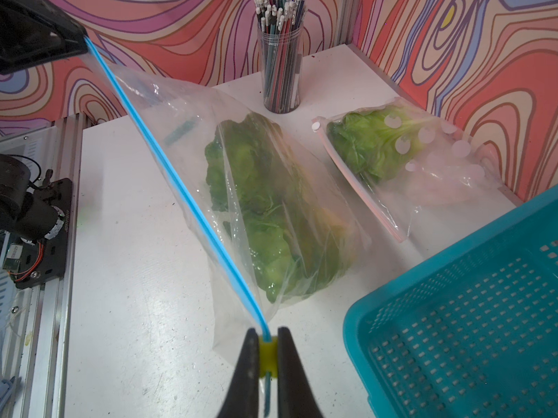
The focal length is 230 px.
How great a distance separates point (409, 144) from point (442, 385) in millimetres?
295

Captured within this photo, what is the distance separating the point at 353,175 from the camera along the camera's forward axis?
13.98 inches

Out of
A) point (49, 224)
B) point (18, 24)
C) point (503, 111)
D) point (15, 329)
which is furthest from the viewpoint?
point (503, 111)

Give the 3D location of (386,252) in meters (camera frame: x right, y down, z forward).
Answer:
(0.162, 0.061, 0.368)

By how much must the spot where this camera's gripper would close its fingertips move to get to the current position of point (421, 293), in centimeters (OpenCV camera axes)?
(17.4, 4.3, 19.6)

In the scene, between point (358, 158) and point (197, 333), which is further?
point (358, 158)

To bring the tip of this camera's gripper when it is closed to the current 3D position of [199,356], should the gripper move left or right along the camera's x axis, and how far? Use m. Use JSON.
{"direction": "left", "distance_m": 0.102}

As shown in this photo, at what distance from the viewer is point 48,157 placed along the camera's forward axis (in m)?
0.47

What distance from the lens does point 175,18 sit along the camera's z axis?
497mm

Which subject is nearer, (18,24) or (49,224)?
(18,24)

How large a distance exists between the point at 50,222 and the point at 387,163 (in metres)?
0.56

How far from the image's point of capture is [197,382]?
0.29 meters

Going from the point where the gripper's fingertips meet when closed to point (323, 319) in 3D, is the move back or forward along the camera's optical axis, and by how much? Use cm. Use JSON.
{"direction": "forward", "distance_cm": 23.0}

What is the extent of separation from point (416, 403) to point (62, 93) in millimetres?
827

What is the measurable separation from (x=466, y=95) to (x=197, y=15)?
56.7 centimetres

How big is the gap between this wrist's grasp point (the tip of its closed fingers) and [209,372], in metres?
0.26

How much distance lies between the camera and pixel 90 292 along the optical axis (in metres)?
0.35

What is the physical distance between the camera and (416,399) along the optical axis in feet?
0.92

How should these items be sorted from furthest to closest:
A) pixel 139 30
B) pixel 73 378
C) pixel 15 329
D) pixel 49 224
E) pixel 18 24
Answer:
pixel 139 30 > pixel 49 224 > pixel 15 329 > pixel 73 378 > pixel 18 24

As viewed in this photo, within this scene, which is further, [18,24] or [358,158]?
[358,158]

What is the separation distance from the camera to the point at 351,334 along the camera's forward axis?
0.23 m

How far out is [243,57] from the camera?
619 mm

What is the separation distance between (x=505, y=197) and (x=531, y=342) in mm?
208

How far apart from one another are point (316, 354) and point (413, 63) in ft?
1.88

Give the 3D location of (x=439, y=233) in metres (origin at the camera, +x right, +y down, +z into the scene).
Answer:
(0.248, 0.036, 0.380)

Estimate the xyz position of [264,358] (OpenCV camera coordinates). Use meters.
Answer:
(-0.005, 0.049, 0.082)

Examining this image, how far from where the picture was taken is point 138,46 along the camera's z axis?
1.649 feet
